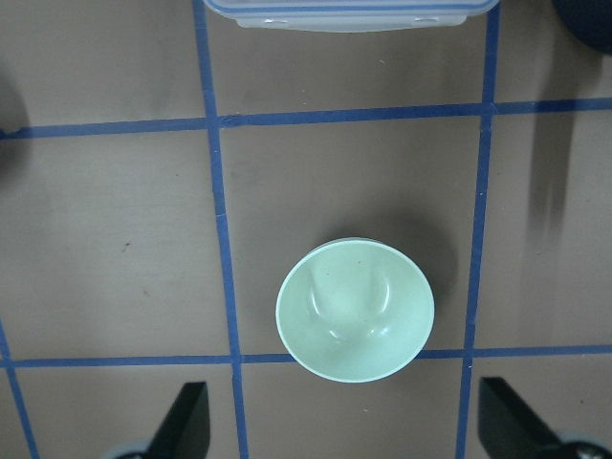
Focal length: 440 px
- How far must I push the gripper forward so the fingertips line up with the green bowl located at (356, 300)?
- About 0.266 m, forward only.
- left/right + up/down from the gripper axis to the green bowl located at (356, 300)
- Move the gripper 0.034 m to the right and 0.041 m down.
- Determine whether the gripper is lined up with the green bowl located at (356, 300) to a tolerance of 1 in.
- No.
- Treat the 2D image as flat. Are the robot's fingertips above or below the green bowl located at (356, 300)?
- In the 2D image, the robot's fingertips are below the green bowl located at (356, 300).
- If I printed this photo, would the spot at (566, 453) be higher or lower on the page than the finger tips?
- The spot at (566, 453) is lower in the photo.
